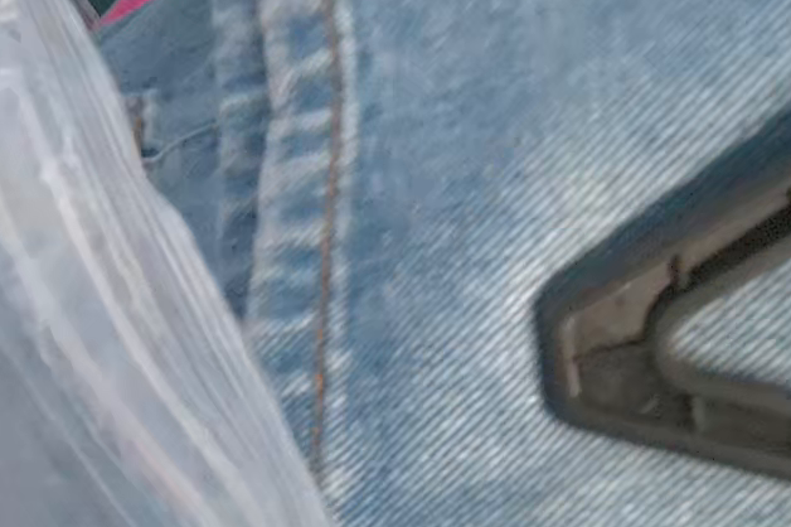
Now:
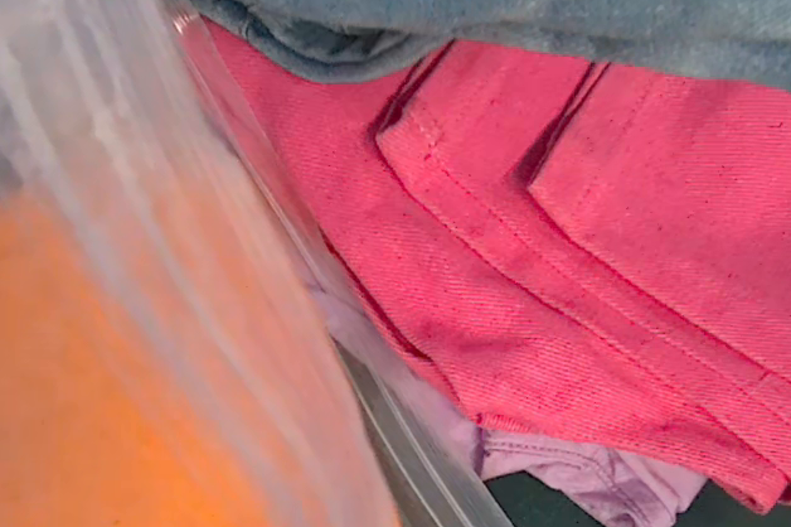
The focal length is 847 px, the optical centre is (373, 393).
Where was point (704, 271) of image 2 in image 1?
hidden
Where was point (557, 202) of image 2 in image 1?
hidden
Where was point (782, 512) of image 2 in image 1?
hidden
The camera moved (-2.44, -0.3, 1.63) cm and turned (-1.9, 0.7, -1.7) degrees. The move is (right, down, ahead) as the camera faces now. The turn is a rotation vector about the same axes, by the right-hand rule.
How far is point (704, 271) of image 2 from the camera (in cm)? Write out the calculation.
Same point in image 1: hidden, so can't triangulate
Estimated depth ≈ 27.5 cm
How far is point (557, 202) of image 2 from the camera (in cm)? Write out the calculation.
Same point in image 1: hidden, so can't triangulate
Estimated depth ≈ 27.9 cm
